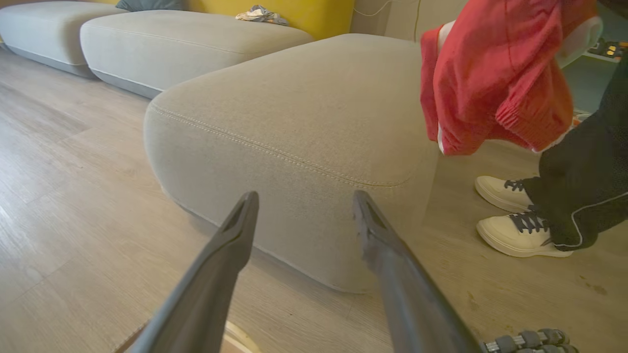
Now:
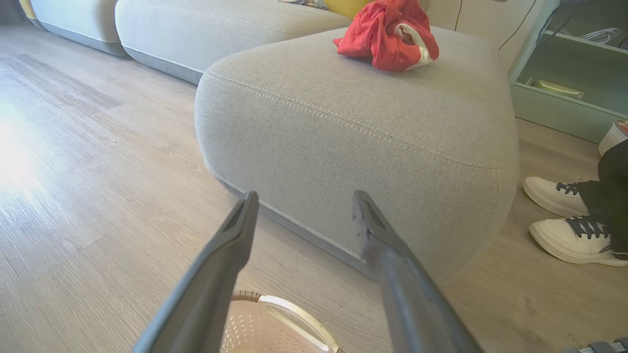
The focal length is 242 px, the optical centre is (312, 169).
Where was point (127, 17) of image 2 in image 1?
[92, 41]
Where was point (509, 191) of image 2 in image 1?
[410, 204]
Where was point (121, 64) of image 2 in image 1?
[90, 86]
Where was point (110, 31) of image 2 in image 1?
[77, 54]
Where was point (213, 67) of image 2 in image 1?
[156, 99]
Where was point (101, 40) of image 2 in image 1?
[69, 63]
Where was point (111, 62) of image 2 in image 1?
[80, 84]
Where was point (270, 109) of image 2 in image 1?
[203, 139]
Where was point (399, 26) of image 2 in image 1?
moved
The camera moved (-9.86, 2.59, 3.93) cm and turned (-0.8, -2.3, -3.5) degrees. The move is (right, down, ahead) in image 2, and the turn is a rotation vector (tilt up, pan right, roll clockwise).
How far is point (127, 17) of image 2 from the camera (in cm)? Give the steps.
In image 1: (92, 41)
Lens distortion: too large to triangulate
Depth: about 106.2 cm
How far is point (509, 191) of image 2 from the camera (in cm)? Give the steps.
In image 1: (410, 204)
Lens distortion: too large to triangulate
Depth: about 29.3 cm
